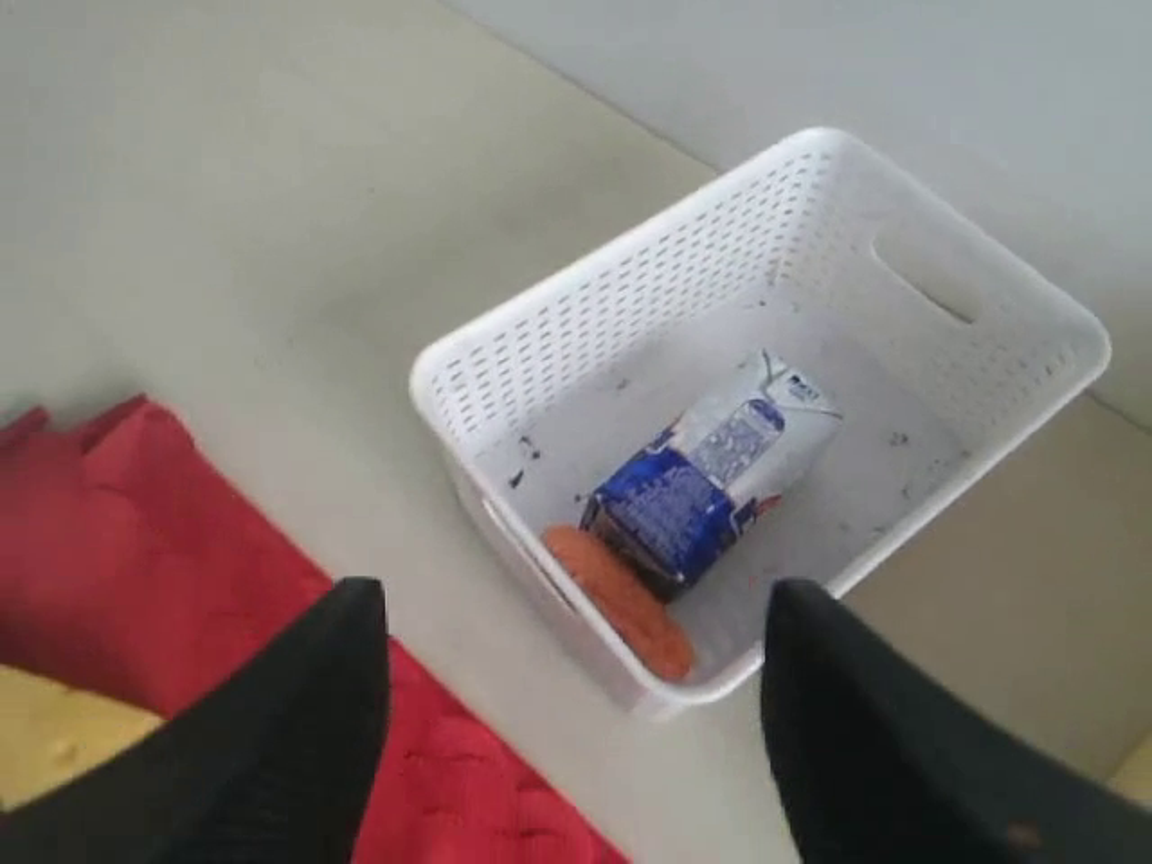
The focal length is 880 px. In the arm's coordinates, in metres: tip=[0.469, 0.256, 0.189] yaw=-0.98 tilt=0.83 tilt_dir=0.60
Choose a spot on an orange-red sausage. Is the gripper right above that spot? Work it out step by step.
Orange-red sausage: pixel (618, 603)
Where the gripper would land: (568, 774)
Error right in the picture ≈ 0.017 m
Error up in the picture ≈ 0.055 m
Picture right, in the arm's axes = (cos(yaw), sin(yaw)) = (cos(-0.98), sin(-0.98)) = (0.557, -0.830)
Picture up, in the arm's axes = (-sin(yaw), cos(yaw)) = (0.830, 0.557)
Move = error right * picture right + error up * picture up = 0.017 * (0.557, -0.830) + 0.055 * (0.830, 0.557) = (0.055, 0.017) m
Goal = tip + move = (0.469, 0.256) + (0.055, 0.017) = (0.524, 0.273) m
Length of the move = sqrt(0.055^2 + 0.017^2) = 0.058 m
Lined up (within 0.02 m)? 0.058 >= 0.02, so no
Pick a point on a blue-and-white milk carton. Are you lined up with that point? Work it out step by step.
Blue-and-white milk carton: pixel (701, 488)
Where the gripper would land: (568, 774)
Error right in the picture ≈ 0.046 m
Error up in the picture ≈ 0.091 m
Picture right, in the arm's axes = (cos(yaw), sin(yaw)) = (cos(-0.98), sin(-0.98)) = (0.557, -0.830)
Picture up, in the arm's axes = (-sin(yaw), cos(yaw)) = (0.830, 0.557)
Move = error right * picture right + error up * picture up = 0.046 * (0.557, -0.830) + 0.091 * (0.830, 0.557) = (0.101, 0.013) m
Goal = tip + move = (0.469, 0.256) + (0.101, 0.013) = (0.570, 0.269) m
Length of the move = sqrt(0.101^2 + 0.013^2) = 0.102 m
Lined up (within 0.02 m)? 0.102 >= 0.02, so no
